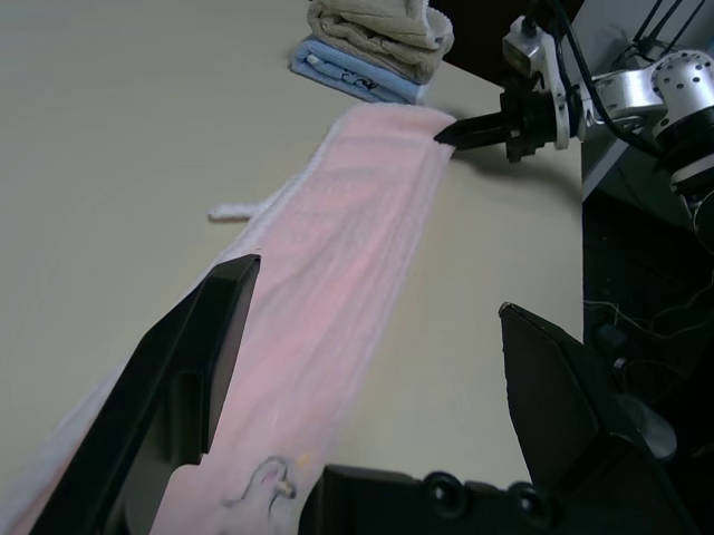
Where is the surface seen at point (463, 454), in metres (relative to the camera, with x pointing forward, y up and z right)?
(0.246, -0.103, 0.060)

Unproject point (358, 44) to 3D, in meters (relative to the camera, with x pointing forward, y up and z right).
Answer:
(0.465, 0.240, 0.002)

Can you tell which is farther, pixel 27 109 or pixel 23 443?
pixel 27 109

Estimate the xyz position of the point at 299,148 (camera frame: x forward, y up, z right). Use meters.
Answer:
(0.402, 0.111, -0.052)

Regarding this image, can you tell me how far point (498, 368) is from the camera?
294mm

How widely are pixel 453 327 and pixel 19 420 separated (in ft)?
0.81

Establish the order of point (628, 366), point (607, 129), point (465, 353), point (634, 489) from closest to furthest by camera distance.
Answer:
point (634, 489) < point (465, 353) < point (607, 129) < point (628, 366)

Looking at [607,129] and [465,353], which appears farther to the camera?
[607,129]

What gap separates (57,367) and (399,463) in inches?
7.29

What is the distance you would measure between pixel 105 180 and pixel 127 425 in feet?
0.99

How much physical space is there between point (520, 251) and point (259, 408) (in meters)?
0.27

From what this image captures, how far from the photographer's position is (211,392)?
0.267 ft

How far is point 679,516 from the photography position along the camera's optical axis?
2.67 inches

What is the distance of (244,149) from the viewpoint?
0.38 metres

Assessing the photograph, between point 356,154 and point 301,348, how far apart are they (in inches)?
8.55

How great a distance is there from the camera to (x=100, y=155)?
1.084 ft

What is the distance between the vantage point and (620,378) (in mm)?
1346

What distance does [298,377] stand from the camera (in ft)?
0.82

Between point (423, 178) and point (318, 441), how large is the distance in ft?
0.89

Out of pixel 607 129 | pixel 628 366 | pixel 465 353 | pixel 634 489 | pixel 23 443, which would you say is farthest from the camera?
pixel 628 366

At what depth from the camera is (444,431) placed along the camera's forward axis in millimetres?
252

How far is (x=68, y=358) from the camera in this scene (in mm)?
229

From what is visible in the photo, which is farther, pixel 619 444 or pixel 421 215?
pixel 421 215
